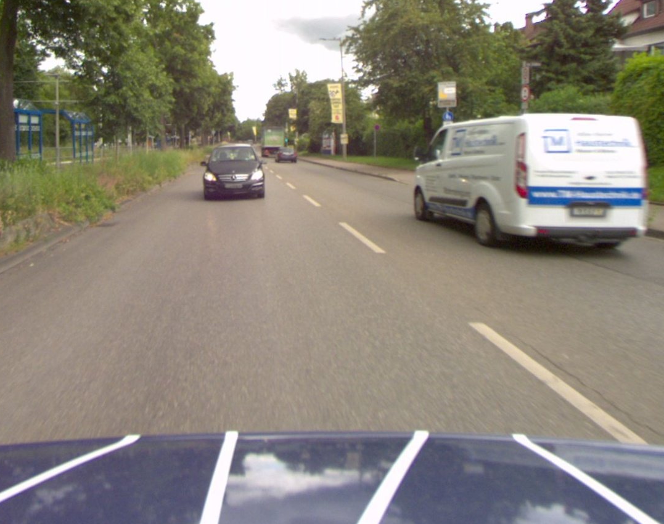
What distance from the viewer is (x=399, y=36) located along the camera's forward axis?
27.8 m

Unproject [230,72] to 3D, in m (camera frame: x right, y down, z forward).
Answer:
(-11.32, -20.69, 58.41)

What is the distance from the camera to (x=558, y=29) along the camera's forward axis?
2549 centimetres

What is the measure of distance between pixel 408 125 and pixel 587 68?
15.6 metres

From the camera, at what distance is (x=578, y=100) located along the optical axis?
2470 cm

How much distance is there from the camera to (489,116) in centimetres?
2977

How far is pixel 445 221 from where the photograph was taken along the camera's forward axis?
417 inches

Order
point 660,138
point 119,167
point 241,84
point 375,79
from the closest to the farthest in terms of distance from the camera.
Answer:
1. point 660,138
2. point 119,167
3. point 375,79
4. point 241,84

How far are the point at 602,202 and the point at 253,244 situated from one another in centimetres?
495

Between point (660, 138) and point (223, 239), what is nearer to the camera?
point (660, 138)

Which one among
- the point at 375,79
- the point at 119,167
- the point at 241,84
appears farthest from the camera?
the point at 241,84

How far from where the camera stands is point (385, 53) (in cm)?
3084

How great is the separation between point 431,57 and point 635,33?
1189 centimetres

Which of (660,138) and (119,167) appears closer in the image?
(660,138)

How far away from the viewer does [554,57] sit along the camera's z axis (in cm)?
2670

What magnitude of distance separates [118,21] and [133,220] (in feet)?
19.5

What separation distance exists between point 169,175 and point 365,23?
17.2m

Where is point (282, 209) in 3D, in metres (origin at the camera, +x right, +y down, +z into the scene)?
(-1.32, -1.29, 13.89)

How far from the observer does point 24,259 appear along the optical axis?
24.5 ft

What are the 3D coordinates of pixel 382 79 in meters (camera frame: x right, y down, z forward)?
(2.52, -9.62, 29.40)

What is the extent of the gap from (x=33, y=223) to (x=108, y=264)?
2526 millimetres

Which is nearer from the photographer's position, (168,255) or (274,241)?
(168,255)

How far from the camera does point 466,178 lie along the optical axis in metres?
9.33
